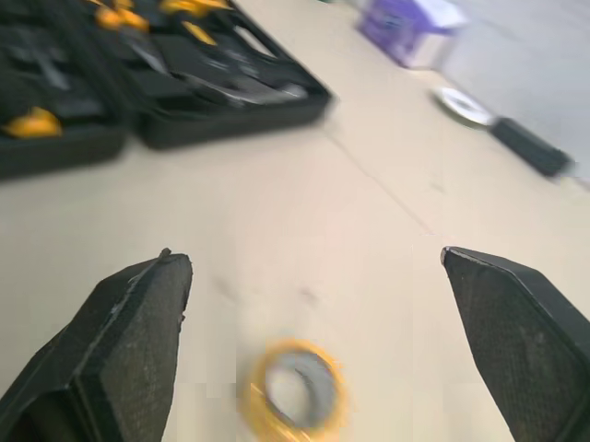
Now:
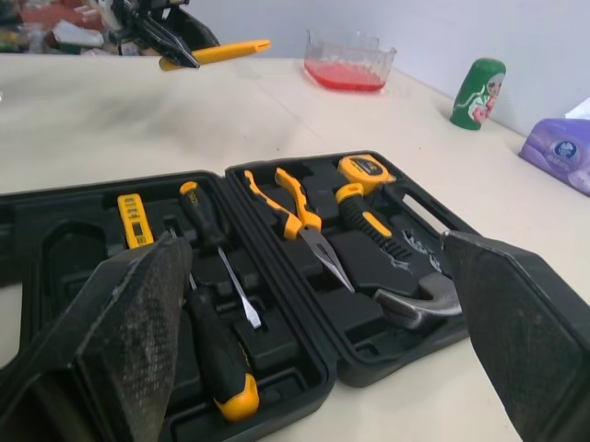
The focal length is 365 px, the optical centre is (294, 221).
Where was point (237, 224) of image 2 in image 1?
[42, 3]
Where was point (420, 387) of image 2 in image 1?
[223, 155]
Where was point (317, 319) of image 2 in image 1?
[125, 85]
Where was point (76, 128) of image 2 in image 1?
out of view
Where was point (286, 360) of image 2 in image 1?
[91, 115]
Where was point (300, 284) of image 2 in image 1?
[111, 60]
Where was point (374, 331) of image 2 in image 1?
[184, 108]
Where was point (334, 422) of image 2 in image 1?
[138, 167]
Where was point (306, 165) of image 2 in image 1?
out of view
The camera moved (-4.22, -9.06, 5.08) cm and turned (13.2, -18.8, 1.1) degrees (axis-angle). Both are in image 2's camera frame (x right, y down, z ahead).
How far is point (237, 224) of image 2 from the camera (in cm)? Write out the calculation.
Same point in image 1: (42, 3)
Lens distortion: small
Without the rotation = (42, 3) rotated by (-13.2, 18.8, -1.1) degrees = (202, 129)
Shift in y = 129 - 224 = -95 px
Pixels from centre = 129 - 221 = -92 px
Depth = (focal length · move down - pixels from centre · move ahead) / shift = (365 · (-9.06) - (-92) · 5.08) / (-95) = (-3306.9 - (-467.36)) / (-95) = -2839.54 / (-95) = 29.9 cm
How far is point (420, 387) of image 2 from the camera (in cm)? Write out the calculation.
Same point in image 1: (223, 155)
Lens distortion: small
Without the rotation = (223, 155) rotated by (-13.2, 18.8, -1.1) degrees = (344, 241)
Shift in y = 241 - 387 = -146 px
Pixels from centre = 241 - 221 = 20 px
Depth = (focal length · move down - pixels from centre · move ahead) / shift = (365 · (-9.06) - 20 · 5.08) / (-146) = (-3306.9 - 101.6) / (-146) = -3408.5 / (-146) = 23.3 cm
